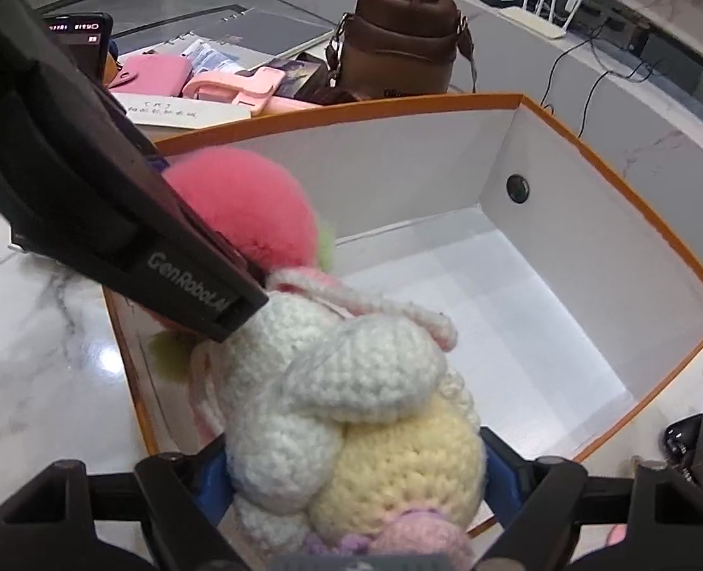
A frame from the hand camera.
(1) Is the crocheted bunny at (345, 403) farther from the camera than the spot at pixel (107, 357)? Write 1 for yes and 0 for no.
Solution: 0
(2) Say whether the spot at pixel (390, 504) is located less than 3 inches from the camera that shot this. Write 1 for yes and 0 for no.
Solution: 0
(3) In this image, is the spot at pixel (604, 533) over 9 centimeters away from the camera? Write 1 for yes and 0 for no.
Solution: 1
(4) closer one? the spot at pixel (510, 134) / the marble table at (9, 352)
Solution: marble table at (9, 352)
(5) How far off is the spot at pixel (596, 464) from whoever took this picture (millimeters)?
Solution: 263
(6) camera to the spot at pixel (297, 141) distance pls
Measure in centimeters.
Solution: 25.7
